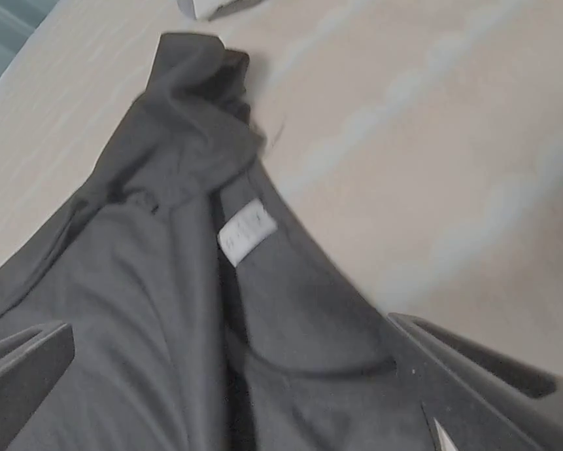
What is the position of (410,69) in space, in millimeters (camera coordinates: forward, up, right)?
(160, 76, 69)

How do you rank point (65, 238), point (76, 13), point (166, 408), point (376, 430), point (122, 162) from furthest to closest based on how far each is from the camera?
point (76, 13) > point (65, 238) > point (122, 162) > point (166, 408) > point (376, 430)

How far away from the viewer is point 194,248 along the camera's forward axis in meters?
0.182

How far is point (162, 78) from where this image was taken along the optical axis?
16.4 centimetres

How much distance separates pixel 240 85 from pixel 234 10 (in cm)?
10.0

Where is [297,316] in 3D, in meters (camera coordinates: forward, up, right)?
(0.157, -0.041, 0.008)

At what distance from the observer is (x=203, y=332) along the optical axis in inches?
6.41

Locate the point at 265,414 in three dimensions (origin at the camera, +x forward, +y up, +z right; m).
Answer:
(0.151, -0.087, -0.005)

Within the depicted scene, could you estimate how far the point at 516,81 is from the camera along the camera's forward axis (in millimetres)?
132

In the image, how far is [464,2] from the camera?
0.150 m

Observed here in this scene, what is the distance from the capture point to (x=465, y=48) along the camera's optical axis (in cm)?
14.7

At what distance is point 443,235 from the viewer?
0.138 meters

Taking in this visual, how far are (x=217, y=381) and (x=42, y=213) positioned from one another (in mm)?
304

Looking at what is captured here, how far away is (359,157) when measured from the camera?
16.4 cm

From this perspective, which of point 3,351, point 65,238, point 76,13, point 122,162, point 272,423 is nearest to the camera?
point 3,351

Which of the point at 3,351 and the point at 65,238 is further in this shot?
the point at 65,238

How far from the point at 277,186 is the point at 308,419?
0.113 m

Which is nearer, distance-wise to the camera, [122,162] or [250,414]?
[250,414]

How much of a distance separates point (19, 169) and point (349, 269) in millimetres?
516

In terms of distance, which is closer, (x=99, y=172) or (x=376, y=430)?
(x=376, y=430)

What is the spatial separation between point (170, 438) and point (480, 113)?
22.2cm

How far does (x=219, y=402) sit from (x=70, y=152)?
320mm

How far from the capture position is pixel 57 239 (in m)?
0.269
